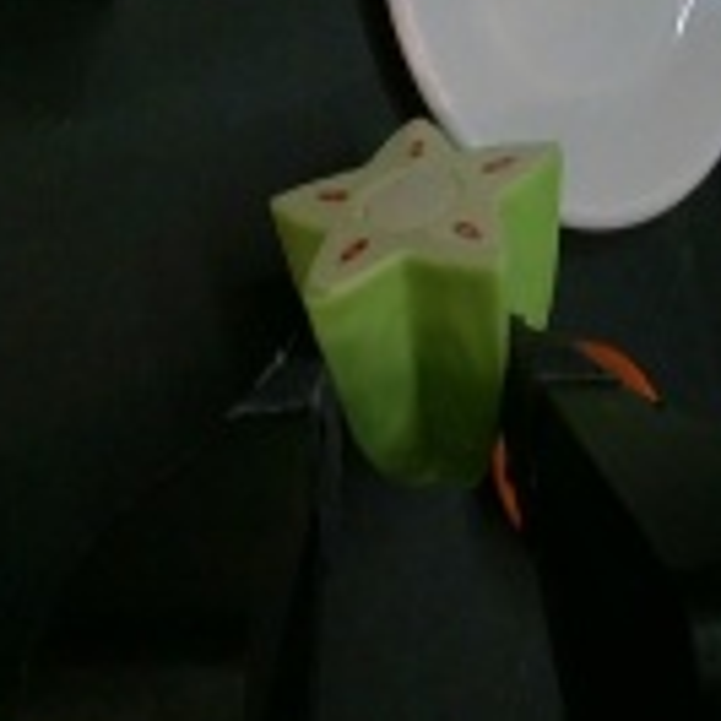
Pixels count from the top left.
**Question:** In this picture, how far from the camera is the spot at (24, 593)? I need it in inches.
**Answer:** ~6.5 inches.

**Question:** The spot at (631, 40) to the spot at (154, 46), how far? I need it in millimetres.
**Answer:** ~111 millimetres.

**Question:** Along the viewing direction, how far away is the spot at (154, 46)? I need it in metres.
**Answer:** ~0.173 metres.

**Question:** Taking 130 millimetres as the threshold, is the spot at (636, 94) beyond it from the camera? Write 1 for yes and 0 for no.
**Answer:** 1

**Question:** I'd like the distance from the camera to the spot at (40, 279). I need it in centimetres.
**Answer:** ~16.7 centimetres.

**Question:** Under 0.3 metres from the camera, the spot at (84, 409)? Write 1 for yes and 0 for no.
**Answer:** 1

